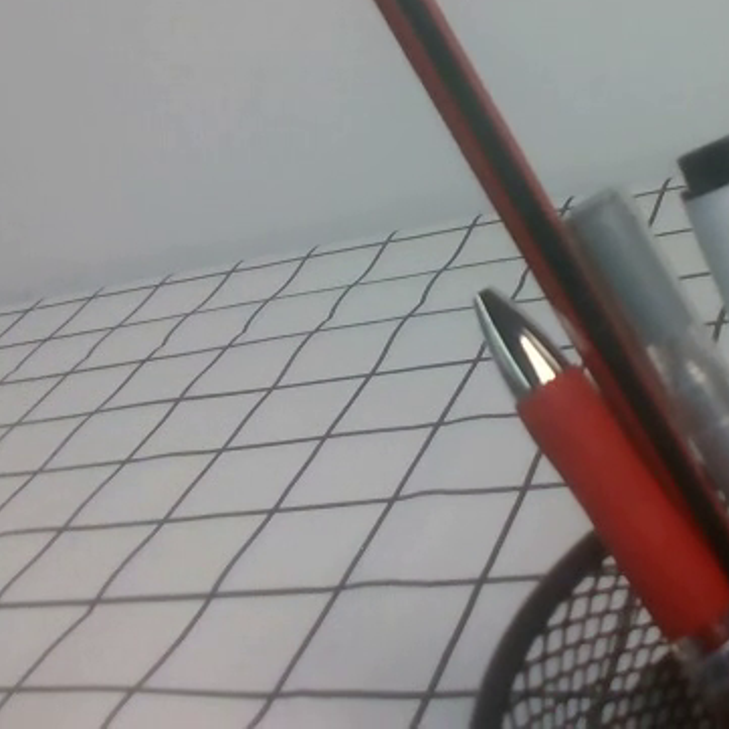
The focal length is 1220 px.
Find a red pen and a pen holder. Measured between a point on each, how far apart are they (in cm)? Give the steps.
Red pen: pixel (659, 548), depth ≈ 16.4 cm
Pen holder: pixel (582, 657), depth ≈ 17.4 cm
Gap across the image ≈ 2.0 cm
Depth gap = 17.4 − 16.4 = 1.0 cm
Total distance = √(gap across the image² + depth gap²) = √(2.0² + 1.0²) = 2.2 cm
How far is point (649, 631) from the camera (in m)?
0.174
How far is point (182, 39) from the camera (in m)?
0.611
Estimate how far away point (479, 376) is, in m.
0.456
